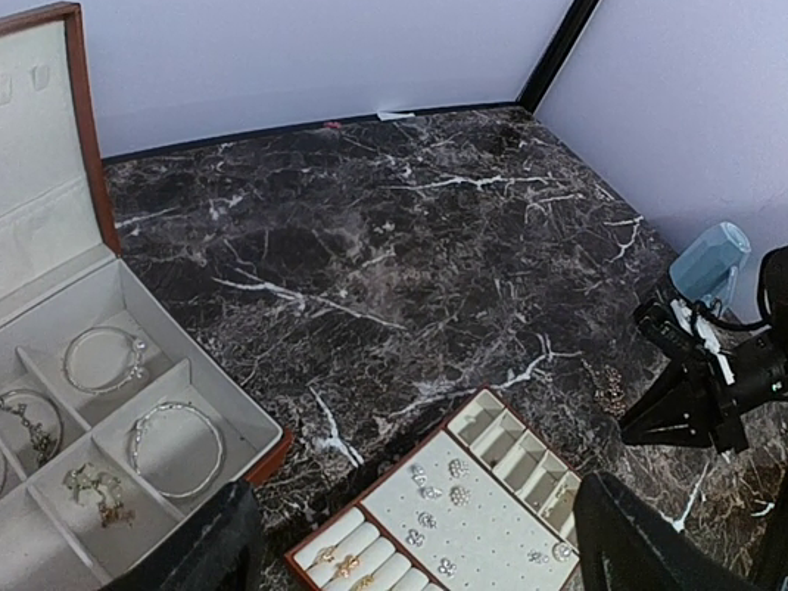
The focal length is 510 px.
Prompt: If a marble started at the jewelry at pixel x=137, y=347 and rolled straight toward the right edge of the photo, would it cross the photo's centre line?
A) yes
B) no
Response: A

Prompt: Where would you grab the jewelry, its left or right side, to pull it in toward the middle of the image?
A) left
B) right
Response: B

